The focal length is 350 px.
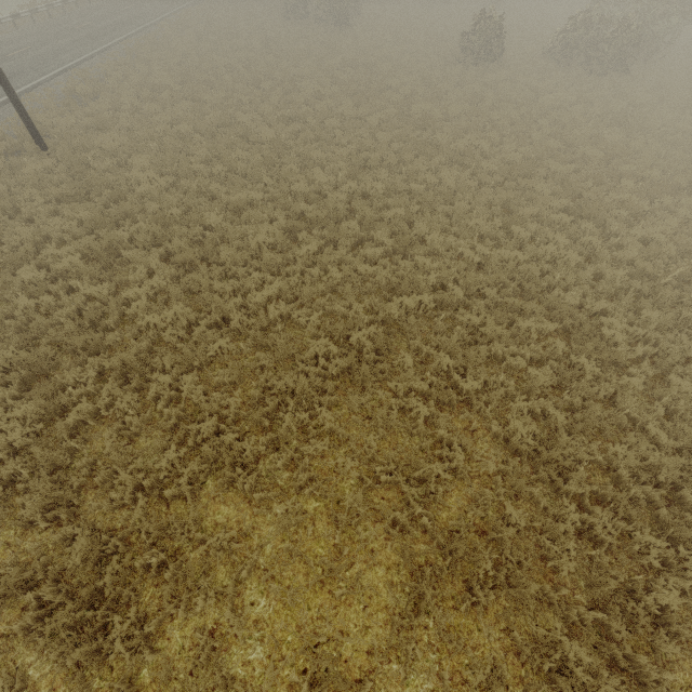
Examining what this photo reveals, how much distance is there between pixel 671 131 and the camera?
16719 mm

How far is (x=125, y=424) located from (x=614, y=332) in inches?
426

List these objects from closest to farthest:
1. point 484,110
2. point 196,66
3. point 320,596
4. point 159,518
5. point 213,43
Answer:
point 320,596 < point 159,518 < point 484,110 < point 196,66 < point 213,43

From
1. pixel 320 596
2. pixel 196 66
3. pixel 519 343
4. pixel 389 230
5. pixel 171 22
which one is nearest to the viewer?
pixel 320 596

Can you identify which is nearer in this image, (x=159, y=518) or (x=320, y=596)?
(x=320, y=596)

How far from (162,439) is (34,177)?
10959 millimetres

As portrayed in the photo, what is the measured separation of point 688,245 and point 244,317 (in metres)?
13.8

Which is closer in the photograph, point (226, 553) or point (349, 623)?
point (349, 623)

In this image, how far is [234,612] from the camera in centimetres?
502

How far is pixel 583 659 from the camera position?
447cm

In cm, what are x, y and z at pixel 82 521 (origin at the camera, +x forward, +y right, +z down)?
(530, -404, 269)

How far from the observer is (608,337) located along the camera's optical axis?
325 inches

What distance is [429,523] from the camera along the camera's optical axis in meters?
5.66

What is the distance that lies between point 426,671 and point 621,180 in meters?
16.3

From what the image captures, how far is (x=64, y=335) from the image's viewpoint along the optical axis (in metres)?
7.62

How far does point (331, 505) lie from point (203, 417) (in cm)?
293

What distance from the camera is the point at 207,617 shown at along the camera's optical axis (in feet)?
16.5

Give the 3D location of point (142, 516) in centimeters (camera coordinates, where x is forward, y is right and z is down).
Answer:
(575, -339, 283)

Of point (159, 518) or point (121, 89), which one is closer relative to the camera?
point (159, 518)

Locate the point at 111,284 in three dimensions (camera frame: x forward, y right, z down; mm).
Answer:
(8727, -5904, -1541)

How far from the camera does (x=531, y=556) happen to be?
566cm

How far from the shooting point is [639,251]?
10367 mm
